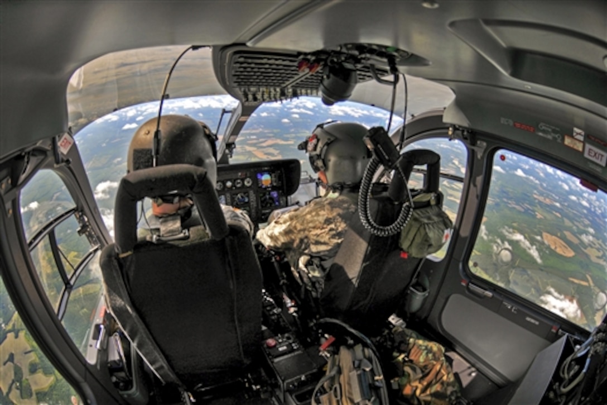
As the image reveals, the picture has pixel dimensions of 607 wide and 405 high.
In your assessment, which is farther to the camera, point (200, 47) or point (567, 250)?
point (567, 250)

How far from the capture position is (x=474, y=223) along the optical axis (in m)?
2.88

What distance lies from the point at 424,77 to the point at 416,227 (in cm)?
92

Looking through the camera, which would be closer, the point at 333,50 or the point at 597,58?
the point at 597,58

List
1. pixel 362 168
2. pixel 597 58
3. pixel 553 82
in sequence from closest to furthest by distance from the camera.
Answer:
1. pixel 597 58
2. pixel 553 82
3. pixel 362 168

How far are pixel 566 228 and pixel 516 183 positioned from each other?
1.54ft

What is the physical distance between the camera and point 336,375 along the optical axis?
204 centimetres

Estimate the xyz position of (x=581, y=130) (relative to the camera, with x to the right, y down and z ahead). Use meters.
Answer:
(1.35, -0.35, 1.75)

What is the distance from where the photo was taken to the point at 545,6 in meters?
0.74

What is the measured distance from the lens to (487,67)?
1.51 meters

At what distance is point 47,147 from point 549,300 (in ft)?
10.5

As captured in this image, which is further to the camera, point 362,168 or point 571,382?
point 362,168

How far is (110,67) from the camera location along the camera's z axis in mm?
2928

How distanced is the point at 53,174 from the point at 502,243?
3282 mm

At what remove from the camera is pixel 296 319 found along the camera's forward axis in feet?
9.14

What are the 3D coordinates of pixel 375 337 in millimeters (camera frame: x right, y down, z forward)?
(548, 1024, 2738)

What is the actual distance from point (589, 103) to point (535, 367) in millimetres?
1712

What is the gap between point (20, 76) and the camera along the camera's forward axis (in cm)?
100

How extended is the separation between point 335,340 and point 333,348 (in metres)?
0.13

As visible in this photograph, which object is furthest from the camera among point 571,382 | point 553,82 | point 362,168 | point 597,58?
point 362,168

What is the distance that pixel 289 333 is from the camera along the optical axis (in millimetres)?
2463

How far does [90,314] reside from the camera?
268cm

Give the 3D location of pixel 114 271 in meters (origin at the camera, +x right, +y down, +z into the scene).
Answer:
(-0.79, 0.28, 1.50)
